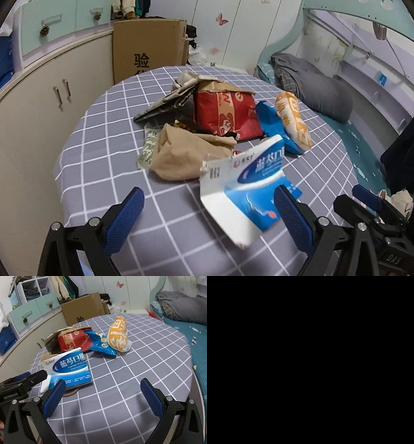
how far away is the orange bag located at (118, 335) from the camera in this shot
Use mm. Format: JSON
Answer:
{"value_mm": 213}
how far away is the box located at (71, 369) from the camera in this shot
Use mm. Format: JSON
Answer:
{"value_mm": 199}
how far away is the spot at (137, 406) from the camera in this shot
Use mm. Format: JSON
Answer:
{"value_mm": 128}
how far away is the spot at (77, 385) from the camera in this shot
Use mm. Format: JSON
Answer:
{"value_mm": 169}
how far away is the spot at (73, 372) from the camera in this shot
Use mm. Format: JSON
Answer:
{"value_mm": 195}
